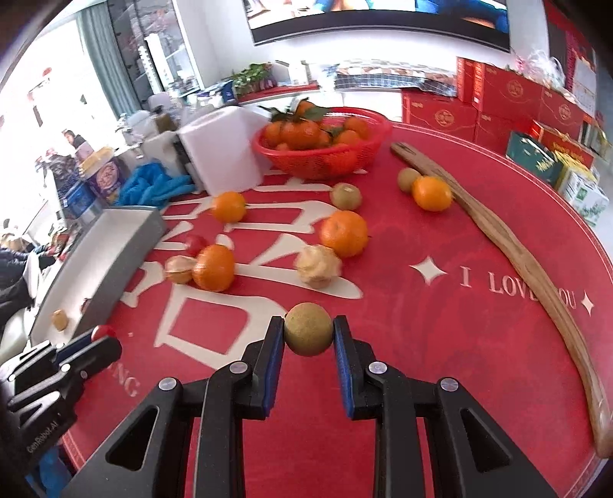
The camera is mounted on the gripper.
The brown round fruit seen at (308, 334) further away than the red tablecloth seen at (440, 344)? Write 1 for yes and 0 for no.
0

